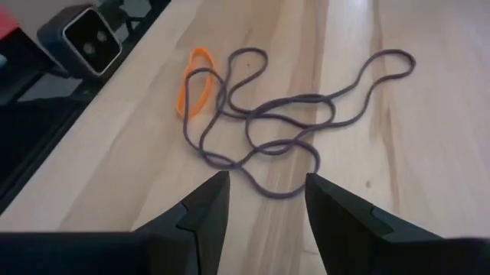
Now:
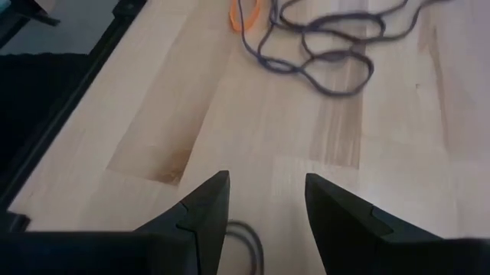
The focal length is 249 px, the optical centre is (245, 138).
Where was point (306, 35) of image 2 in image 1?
[251, 123]
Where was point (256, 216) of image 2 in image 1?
out of view
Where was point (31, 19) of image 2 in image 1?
[45, 75]
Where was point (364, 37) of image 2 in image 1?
[313, 123]
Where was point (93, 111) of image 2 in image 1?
[19, 217]
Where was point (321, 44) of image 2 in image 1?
[266, 134]
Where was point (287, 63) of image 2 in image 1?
[227, 159]
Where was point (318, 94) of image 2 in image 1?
[257, 194]
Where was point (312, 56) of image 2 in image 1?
[255, 149]
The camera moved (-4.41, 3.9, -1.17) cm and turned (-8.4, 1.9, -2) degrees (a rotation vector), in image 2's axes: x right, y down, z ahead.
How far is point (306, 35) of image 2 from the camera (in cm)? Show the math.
Match in image 1: (251, 123)
Lens distortion: small
Corrected for the turn = (251, 123) rotated by (8.4, -1.9, 2) degrees = (244, 86)
Parallax in x = 244 - 306 = -62 px
Pixels from centre = 244 - 245 = -1 px
Depth = (focal length * move right - pixels from centre * move ahead) / parallax = (249 * (-4.41) - (-1) * (-1.17)) / (-62) = (-1098.09 - 1.17) / (-62) = -1099.26 / (-62) = 17.7 cm
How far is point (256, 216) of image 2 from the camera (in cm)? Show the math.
Match in image 1: out of view, so can't triangulate
Depth: about 12.5 cm
